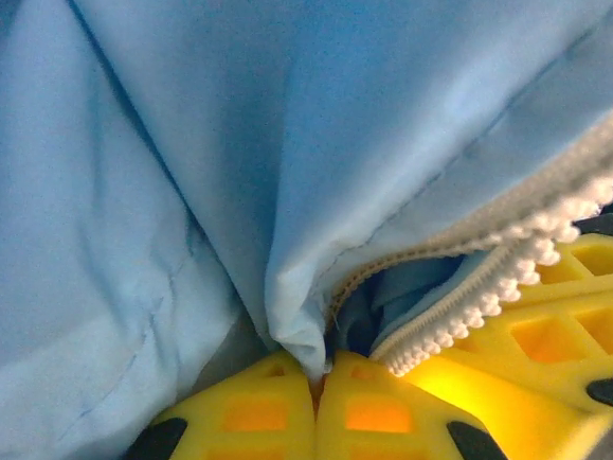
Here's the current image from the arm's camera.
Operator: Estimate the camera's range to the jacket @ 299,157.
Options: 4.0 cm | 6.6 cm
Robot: 6.6 cm
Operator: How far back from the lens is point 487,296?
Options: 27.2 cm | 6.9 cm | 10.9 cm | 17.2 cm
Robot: 6.9 cm
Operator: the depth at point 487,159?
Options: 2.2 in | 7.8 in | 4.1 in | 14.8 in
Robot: 2.2 in
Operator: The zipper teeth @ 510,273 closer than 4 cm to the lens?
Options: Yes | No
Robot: No
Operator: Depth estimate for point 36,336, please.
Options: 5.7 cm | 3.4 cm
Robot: 5.7 cm
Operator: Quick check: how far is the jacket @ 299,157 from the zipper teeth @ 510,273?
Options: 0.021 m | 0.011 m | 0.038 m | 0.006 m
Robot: 0.038 m
